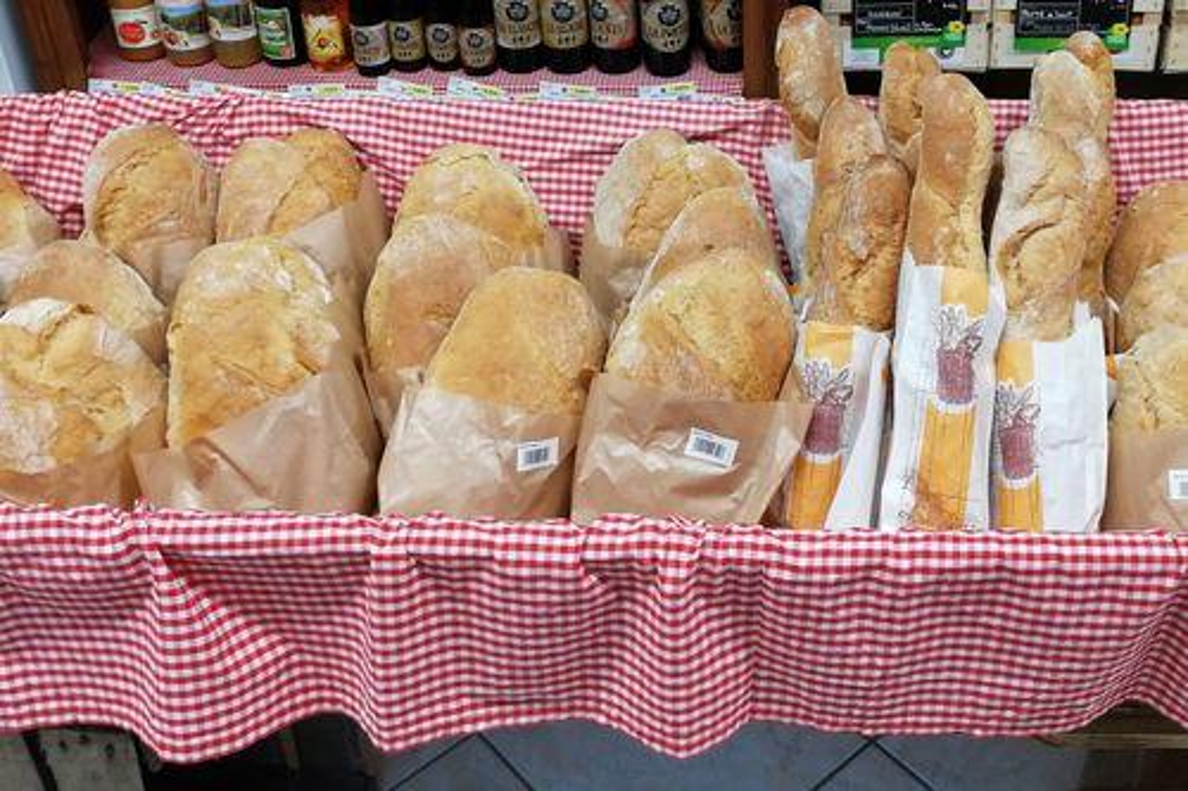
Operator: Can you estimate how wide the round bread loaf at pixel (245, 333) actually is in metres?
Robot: 0.17 m
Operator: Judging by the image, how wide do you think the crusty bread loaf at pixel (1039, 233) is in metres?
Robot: 0.10 m
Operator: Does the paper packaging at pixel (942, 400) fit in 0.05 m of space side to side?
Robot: no
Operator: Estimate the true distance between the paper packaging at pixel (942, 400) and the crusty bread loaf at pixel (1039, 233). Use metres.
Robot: 0.21 m
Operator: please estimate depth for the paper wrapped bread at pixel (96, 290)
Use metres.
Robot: 2.25 m
